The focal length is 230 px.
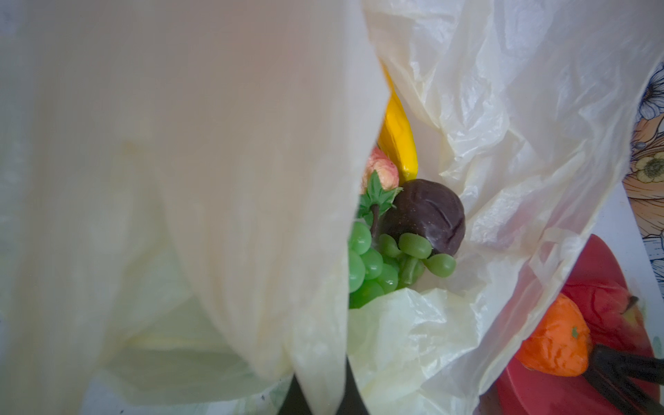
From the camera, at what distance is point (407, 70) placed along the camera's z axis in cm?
15.6

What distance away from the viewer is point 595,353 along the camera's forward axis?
196 mm

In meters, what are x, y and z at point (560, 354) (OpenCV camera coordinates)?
(0.192, 0.117, 0.190)

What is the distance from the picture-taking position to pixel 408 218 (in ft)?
0.519

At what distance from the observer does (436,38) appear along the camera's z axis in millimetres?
143

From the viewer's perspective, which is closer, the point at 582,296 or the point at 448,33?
the point at 448,33

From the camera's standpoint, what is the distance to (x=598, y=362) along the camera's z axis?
0.192m

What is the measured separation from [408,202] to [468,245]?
0.196 feet

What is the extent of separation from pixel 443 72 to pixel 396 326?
14.9cm

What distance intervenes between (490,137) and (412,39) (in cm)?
8.6

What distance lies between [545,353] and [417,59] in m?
0.240

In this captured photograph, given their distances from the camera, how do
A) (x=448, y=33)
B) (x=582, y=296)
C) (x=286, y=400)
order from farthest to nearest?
1. (x=582, y=296)
2. (x=448, y=33)
3. (x=286, y=400)

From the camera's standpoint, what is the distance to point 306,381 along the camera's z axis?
57 mm

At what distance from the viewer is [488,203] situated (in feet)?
0.574

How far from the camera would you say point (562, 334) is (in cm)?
19.1

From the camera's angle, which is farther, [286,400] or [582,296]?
[582,296]

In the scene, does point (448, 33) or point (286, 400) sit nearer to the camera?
point (286, 400)

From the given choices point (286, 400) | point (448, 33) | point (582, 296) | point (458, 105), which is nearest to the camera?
point (286, 400)

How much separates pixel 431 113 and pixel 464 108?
2.2 centimetres

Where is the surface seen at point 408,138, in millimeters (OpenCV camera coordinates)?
(64, -44, 179)

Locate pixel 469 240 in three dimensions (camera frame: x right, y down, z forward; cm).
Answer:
(10.9, 2.8, 17.5)

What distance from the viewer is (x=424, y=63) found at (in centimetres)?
15.2

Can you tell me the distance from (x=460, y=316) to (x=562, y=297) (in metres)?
0.176
